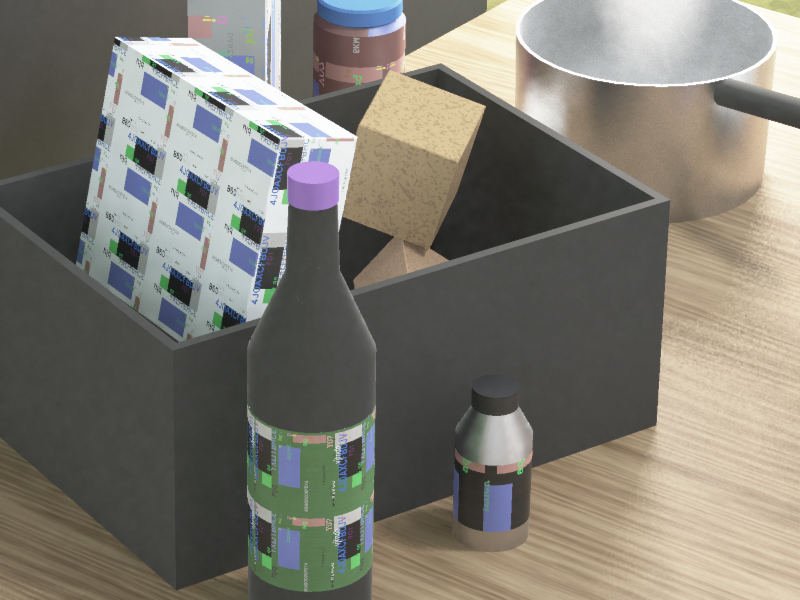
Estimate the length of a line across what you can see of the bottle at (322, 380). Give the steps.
Real size ≈ 7.5 cm
Opposite edges: (248, 380), (375, 380)
Size in the image = 375 − 248 = 127 px
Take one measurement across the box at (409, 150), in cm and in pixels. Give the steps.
Real size ≈ 10.5 cm
Opposite edges: (380, 230), (434, 87)
Size in the image = √((434 − 380)² + (230 − 87)²) = 153 px
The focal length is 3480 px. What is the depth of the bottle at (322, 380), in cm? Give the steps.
Depth = focal length × real size ÷ size in the image = 3480 × 7.5 ÷ 127 = 205.5 cm
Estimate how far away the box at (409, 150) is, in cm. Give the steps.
Depth = focal length × real size ÷ size in the image = 3480 × 10.5 ÷ 153 = 238.8 cm
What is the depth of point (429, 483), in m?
2.251
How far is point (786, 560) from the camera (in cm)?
220.5
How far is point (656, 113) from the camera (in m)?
2.578
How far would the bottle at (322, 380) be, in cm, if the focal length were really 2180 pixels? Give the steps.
Depth = focal length × real size ÷ size in the image = 2180 × 7.5 ÷ 127 = 128.7 cm
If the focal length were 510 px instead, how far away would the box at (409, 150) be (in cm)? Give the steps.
Depth = focal length × real size ÷ size in the image = 510 × 10.5 ÷ 153 = 35.0 cm
